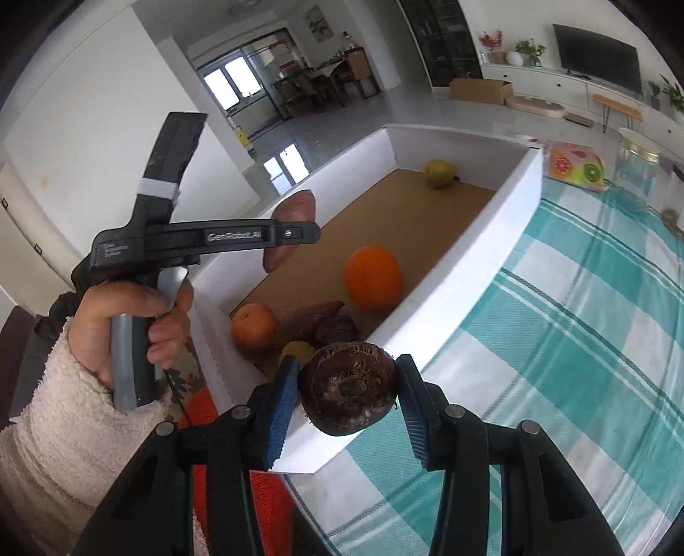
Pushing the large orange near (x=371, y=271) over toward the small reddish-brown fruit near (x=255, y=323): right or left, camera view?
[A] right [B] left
[B]
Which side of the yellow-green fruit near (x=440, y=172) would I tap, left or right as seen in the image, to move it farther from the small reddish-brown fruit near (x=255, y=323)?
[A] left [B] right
[A]
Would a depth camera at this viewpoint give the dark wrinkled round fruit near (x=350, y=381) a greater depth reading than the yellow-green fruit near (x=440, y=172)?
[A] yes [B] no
[B]
